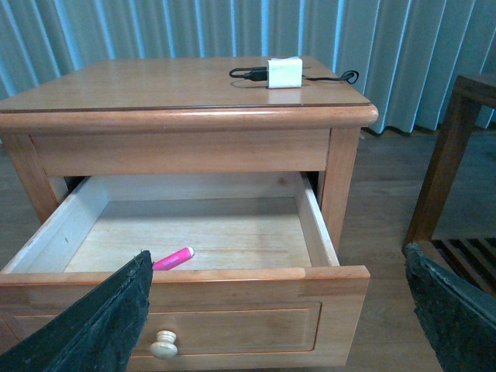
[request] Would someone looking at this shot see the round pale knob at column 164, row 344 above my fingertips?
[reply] No
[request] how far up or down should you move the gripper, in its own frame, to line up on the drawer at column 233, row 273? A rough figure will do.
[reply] Down by 12 cm
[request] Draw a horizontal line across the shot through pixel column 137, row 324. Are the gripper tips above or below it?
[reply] Above
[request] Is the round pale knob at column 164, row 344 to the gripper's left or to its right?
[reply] Left
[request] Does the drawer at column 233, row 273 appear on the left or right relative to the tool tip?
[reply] Left
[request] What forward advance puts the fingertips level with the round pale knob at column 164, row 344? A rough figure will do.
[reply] 9 cm
